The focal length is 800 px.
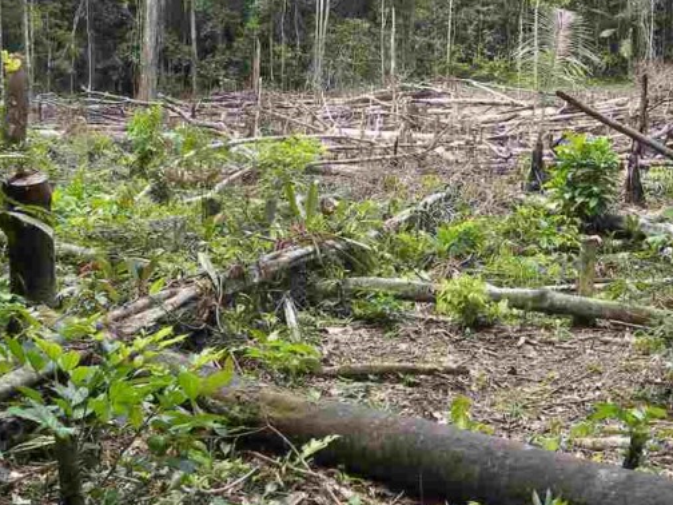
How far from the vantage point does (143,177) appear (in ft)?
24.5

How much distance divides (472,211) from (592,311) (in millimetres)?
2866

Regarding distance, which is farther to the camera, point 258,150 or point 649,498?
point 258,150

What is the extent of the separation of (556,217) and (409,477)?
455cm

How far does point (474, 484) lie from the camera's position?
269 cm

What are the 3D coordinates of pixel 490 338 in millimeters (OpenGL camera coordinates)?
(934, -521, -4798)

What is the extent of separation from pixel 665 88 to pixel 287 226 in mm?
9635

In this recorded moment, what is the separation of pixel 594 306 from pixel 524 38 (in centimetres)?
1218

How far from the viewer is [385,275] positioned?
570 cm

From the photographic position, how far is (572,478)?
2511 mm

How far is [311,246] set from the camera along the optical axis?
17.7 ft

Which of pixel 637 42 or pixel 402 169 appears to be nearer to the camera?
pixel 402 169

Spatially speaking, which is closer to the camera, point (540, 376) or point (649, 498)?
point (649, 498)

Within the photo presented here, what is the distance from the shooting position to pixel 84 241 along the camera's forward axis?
5012mm

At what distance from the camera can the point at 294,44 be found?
87.3 feet

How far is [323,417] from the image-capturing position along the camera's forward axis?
10.1 feet

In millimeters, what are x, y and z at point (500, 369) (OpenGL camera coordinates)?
(876, -625, -4248)

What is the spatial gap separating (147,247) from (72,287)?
83cm

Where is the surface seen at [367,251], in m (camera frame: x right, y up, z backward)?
(0.23, 0.01, -5.70)

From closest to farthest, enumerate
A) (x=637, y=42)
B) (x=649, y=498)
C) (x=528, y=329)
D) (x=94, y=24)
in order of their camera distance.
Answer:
1. (x=649, y=498)
2. (x=528, y=329)
3. (x=637, y=42)
4. (x=94, y=24)

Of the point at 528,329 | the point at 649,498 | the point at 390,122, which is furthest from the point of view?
the point at 390,122

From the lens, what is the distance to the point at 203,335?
4268 mm

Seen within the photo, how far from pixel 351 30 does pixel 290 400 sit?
23220mm
